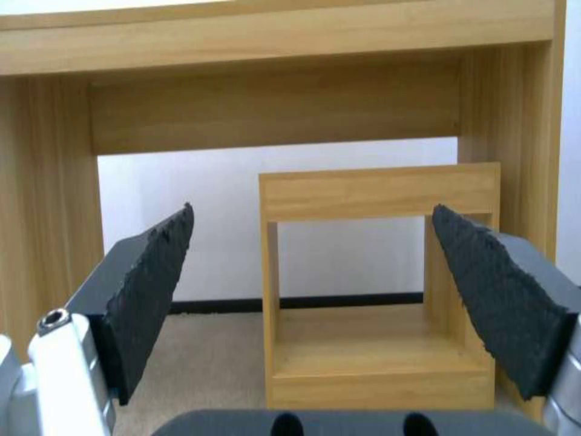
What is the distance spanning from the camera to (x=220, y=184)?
1.33 metres

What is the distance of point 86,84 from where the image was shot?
39.43 inches

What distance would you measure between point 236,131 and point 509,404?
3.247ft

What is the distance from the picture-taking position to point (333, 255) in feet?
4.28

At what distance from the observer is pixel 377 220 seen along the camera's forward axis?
129.5 cm

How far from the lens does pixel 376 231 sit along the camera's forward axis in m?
1.30

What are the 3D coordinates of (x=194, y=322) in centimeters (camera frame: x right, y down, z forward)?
(-41.8, 34.0, 127.5)

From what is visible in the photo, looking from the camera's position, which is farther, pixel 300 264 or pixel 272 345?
pixel 300 264

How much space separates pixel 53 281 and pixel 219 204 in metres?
0.64

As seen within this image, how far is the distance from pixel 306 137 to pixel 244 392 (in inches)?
25.10

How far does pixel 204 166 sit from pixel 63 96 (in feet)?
1.77

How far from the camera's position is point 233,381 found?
898 mm

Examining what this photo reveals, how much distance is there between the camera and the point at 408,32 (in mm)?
644

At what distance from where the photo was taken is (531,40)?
0.63 metres

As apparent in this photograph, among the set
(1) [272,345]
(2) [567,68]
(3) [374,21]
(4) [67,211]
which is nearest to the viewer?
(3) [374,21]

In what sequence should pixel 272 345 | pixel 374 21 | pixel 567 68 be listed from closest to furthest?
1. pixel 374 21
2. pixel 272 345
3. pixel 567 68

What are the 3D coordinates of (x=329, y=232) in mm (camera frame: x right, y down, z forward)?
(178, 45, 1301)

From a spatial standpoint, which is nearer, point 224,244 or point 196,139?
point 196,139

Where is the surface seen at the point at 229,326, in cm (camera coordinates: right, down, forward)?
(-25.4, 33.8, 122.7)

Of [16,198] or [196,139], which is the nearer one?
[16,198]

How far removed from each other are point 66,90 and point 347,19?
886 mm

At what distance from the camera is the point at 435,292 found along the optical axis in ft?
3.22

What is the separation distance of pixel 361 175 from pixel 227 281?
847mm
